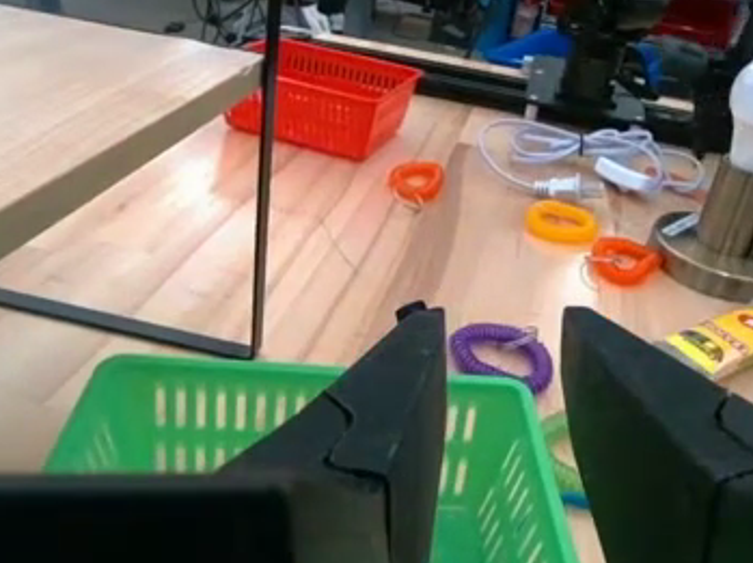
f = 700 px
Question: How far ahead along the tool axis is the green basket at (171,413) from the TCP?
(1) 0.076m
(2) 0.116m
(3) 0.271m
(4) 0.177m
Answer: (2) 0.116m

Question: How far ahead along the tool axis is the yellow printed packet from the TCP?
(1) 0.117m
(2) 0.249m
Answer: (2) 0.249m

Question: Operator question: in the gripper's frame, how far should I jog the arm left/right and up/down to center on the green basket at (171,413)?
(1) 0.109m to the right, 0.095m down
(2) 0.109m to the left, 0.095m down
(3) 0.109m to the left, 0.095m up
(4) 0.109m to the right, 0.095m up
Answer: (2) 0.109m to the left, 0.095m down

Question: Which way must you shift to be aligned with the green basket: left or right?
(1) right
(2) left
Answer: (2) left

